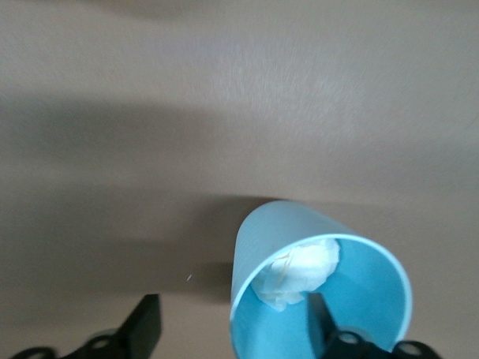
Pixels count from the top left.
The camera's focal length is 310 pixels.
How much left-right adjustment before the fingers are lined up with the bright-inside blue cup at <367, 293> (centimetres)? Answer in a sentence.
The TCP must translate sideways to align with the bright-inside blue cup at <367, 293>, by 6.6 cm right.
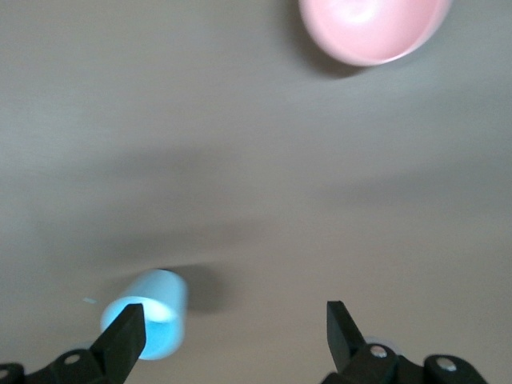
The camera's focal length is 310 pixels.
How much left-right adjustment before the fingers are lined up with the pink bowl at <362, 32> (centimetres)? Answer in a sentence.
The TCP must translate sideways to align with the pink bowl at <362, 32>, by 12.2 cm right.
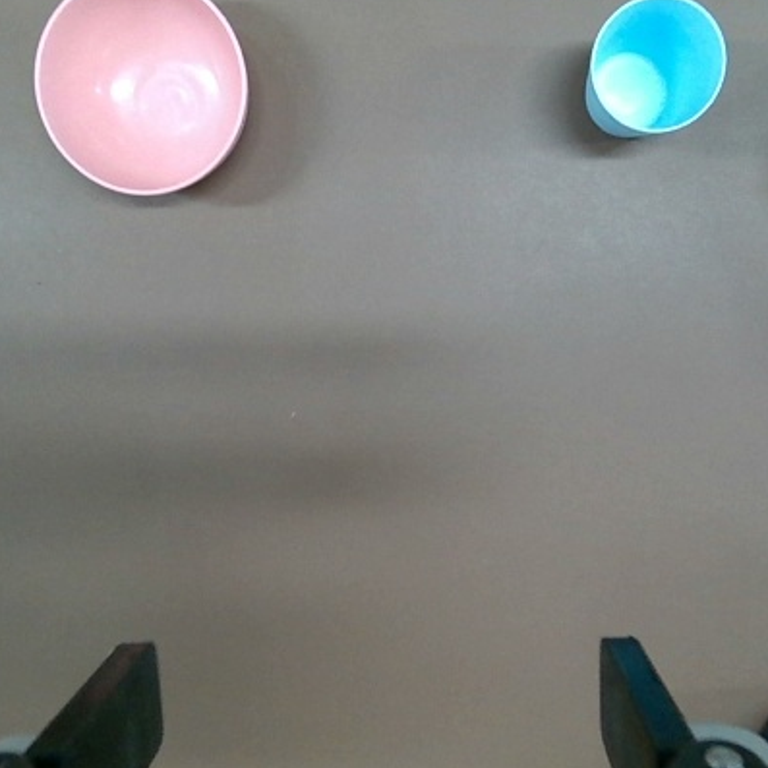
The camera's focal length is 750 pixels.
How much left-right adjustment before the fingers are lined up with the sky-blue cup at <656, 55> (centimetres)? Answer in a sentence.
The TCP must translate sideways to align with the sky-blue cup at <656, 55>, by 16.1 cm right.
